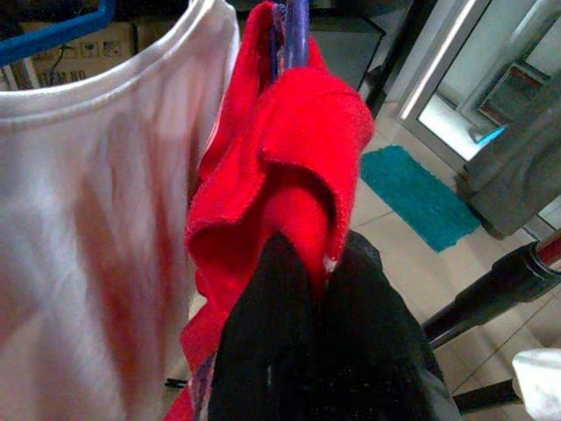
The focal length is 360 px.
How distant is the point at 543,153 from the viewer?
1.12 m

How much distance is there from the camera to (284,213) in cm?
7.8

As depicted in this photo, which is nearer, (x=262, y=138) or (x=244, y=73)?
(x=262, y=138)

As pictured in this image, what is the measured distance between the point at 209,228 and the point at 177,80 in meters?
0.13

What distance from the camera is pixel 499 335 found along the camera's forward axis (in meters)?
1.06

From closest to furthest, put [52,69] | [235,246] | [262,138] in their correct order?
1. [262,138]
2. [235,246]
3. [52,69]

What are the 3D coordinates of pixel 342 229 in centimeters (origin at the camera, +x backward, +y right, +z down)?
(-7.1, 1.2, 0.5)

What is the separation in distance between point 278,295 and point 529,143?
1.37 meters

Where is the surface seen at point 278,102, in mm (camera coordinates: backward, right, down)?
(-83, -1, -24)

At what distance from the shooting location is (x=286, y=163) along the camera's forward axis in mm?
76

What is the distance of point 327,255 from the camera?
0.234 ft

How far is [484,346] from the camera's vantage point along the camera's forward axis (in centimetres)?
103.1

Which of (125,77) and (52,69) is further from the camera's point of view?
(52,69)

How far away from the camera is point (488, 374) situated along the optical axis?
38.53 inches

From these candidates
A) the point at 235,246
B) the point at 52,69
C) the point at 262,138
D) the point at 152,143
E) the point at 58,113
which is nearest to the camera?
the point at 262,138

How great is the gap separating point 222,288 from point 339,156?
65 mm

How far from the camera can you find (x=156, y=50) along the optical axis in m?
0.18

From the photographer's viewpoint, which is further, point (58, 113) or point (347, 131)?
point (58, 113)

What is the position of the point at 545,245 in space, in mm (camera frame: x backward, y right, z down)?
(-330, 250, 37)

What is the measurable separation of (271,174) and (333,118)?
0.75 inches

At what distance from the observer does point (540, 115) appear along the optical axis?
1.11 meters

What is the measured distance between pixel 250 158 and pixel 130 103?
12.7 centimetres
